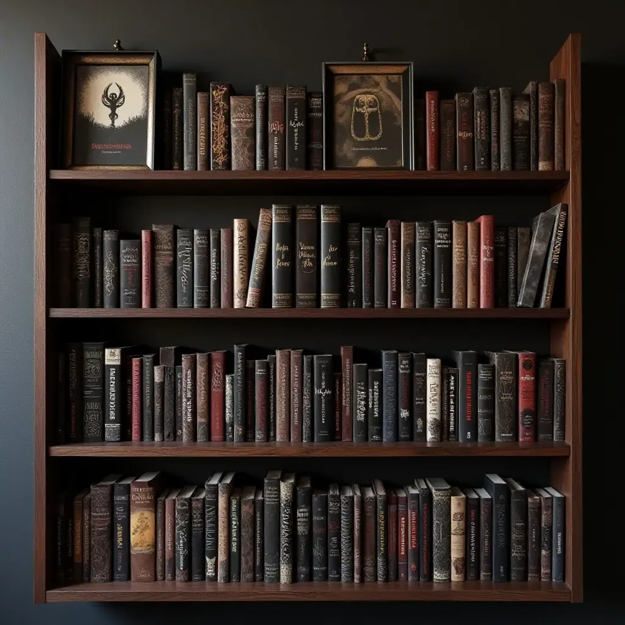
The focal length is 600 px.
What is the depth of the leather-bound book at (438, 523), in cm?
161.7
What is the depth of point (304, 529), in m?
1.624
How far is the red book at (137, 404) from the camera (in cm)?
164.2
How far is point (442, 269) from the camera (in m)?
1.613
